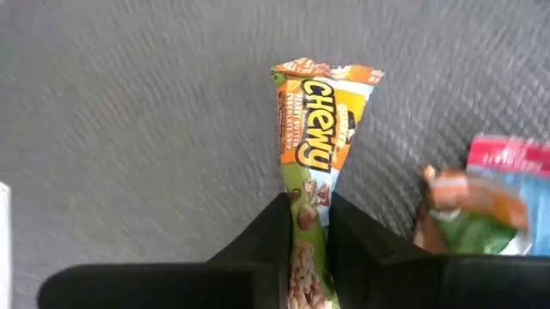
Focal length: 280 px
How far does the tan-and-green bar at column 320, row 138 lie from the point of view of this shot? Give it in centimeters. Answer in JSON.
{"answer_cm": 9.7}
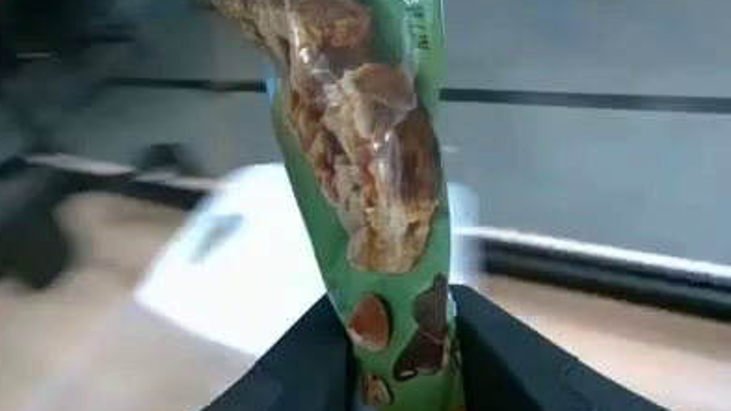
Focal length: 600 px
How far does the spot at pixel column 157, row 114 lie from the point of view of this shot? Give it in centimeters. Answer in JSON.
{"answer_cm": 262.7}
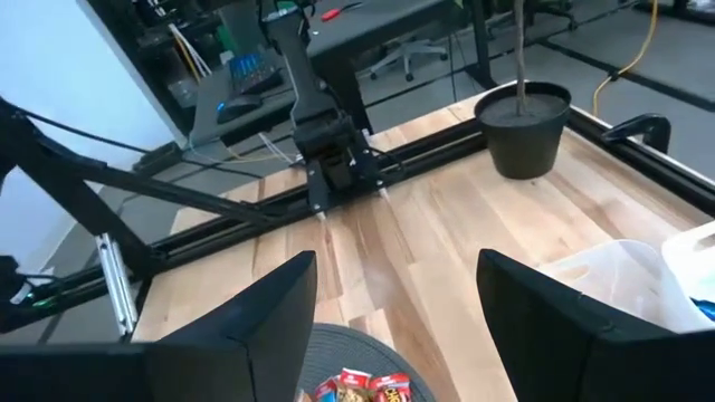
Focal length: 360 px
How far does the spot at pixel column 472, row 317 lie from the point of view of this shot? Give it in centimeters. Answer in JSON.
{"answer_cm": 37.5}
